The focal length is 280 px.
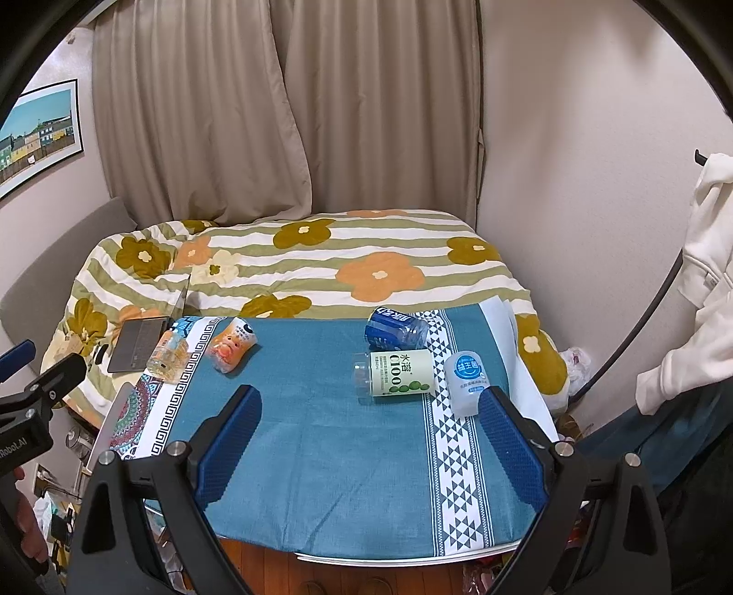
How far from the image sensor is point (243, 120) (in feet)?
3.45

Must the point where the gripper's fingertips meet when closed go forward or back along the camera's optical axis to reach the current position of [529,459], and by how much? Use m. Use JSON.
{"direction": "back", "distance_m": 0.060}

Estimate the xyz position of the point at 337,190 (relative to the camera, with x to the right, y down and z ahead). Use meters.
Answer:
(-0.160, -0.654, 1.411)

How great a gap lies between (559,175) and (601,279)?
383 millimetres

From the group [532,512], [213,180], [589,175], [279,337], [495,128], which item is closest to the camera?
[532,512]

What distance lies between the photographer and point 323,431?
13.93 inches

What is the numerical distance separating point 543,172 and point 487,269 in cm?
44.0

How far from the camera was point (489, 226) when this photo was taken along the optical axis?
1304mm

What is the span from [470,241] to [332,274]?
58.7cm

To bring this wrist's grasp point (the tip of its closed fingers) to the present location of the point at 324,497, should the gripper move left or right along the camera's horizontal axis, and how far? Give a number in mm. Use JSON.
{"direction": "left", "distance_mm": 53}

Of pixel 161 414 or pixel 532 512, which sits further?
pixel 161 414

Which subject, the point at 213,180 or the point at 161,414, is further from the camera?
the point at 213,180

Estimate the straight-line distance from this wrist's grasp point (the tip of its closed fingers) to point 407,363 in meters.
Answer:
0.24

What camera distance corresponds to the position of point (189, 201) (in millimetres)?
1311

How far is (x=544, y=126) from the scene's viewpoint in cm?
69.7

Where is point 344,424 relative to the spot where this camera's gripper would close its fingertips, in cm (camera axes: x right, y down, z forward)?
(-3.3, 11.7, 23.2)

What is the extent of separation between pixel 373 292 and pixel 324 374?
48.4 cm

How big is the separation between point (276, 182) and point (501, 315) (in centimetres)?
127.0

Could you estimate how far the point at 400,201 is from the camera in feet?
4.81

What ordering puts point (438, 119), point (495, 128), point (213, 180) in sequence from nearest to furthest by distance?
point (495, 128), point (438, 119), point (213, 180)

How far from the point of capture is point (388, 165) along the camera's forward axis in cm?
134.2

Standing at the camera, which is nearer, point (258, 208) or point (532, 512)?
point (532, 512)

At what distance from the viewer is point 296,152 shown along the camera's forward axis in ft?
3.69

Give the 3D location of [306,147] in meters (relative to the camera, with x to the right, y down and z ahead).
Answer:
(-0.303, -0.817, 1.203)

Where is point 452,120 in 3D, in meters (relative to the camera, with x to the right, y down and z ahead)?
(0.442, -0.993, 1.167)

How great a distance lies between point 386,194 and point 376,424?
1.34 meters

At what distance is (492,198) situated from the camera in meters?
1.22
